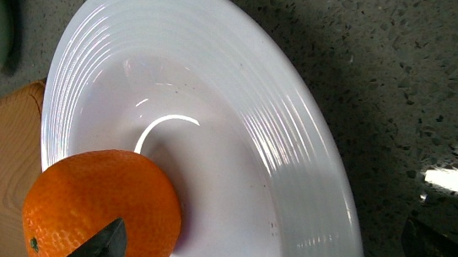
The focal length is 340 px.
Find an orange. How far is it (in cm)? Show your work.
Position in the image: (104, 207)
Endpoints: (23, 202), (180, 231)
Apparent span = sqrt((180 - 23)**2 + (231 - 202)**2) = 160 px
True span ~ 7.4 cm
Distance = focal length * true span / apparent span = 340 * 7.4 / 160 = 15.7 cm
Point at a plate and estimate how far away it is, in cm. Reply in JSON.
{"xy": [288, 164], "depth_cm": 10.5}
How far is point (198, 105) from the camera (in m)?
0.16
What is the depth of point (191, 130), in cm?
16.8
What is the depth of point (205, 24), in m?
0.12
